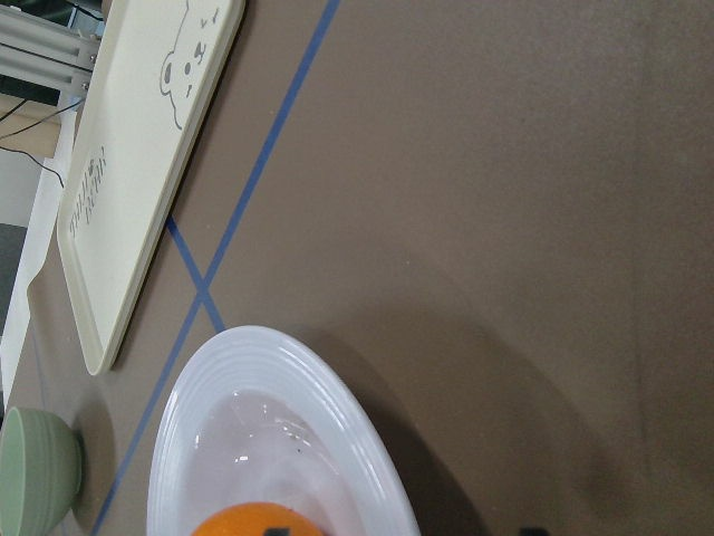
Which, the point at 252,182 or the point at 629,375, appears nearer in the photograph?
the point at 629,375

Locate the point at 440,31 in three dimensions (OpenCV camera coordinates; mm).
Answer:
(34, -96, 212)

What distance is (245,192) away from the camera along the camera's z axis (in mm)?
318

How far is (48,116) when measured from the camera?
3.904 ft

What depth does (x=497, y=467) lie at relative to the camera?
177mm

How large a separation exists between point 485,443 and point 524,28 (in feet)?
0.484

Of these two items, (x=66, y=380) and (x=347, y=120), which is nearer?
(x=347, y=120)

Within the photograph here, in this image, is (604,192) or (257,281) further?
(257,281)

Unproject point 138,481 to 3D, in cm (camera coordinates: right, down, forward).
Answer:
(-17.5, 17.3, 41.2)

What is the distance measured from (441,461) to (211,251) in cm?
21.7

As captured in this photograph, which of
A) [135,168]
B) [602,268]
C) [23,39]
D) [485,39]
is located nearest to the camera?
[602,268]

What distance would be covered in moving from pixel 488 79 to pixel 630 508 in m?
0.149

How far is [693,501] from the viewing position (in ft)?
0.439

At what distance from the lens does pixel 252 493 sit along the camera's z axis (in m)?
0.265

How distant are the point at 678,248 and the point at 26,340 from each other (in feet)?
2.858

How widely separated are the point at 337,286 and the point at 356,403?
7.8cm

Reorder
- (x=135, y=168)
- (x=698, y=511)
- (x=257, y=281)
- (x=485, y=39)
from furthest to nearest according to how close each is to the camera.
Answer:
1. (x=135, y=168)
2. (x=257, y=281)
3. (x=485, y=39)
4. (x=698, y=511)

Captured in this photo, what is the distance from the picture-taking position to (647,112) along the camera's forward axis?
0.150m

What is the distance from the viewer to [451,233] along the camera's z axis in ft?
0.655

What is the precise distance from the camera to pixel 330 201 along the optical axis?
10.08 inches

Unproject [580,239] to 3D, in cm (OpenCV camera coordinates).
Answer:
(7.0, -0.8, 16.2)

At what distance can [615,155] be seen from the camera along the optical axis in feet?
0.512

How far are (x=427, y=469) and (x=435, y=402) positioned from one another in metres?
0.026
